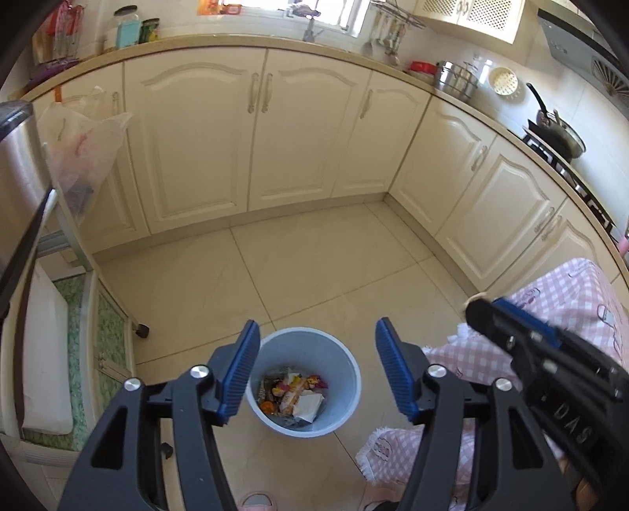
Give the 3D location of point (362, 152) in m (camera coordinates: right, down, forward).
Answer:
(0.214, -0.524, 1.052)

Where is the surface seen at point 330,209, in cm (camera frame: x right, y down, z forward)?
(7.2, -29.3, 129.3)

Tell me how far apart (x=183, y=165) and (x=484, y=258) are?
133.3 centimetres

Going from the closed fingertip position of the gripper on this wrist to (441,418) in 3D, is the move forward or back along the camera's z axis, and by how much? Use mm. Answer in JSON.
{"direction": "back", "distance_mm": 76}

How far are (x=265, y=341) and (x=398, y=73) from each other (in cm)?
111.1

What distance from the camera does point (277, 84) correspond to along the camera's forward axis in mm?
621

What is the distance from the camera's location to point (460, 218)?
3.402 feet

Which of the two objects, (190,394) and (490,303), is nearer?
(190,394)

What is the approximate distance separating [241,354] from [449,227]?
1264 mm

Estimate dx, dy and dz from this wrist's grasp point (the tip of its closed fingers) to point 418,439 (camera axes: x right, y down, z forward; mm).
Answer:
(195, 306, 215)

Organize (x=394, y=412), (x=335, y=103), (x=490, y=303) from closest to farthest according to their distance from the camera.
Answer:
(x=490, y=303)
(x=394, y=412)
(x=335, y=103)

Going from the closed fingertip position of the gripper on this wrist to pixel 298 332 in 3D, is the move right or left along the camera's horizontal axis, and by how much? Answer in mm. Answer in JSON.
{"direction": "left", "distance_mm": 43}

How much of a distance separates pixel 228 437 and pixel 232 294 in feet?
1.628

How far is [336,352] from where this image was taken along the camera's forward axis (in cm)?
53.7

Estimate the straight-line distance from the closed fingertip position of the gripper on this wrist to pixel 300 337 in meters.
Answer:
0.445

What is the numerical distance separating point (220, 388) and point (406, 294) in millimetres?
1048

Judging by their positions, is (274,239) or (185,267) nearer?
(185,267)

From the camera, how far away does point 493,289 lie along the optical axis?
37.62 inches

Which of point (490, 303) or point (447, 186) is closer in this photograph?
point (490, 303)

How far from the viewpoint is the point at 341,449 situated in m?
0.566

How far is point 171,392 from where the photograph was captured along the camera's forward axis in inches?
2.58

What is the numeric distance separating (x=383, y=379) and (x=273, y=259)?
63.0 cm

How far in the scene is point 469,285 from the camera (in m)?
1.088

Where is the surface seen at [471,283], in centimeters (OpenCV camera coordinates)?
(80.3, 10.4, 107.3)

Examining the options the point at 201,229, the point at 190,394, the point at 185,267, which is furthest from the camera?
the point at 201,229

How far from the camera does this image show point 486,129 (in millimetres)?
758

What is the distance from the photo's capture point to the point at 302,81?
64.8cm
